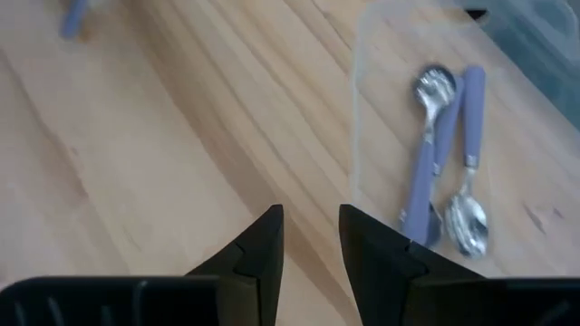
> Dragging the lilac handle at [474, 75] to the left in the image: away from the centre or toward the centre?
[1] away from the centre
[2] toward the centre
[2] toward the centre
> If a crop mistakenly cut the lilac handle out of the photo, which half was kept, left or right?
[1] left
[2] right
[1] left
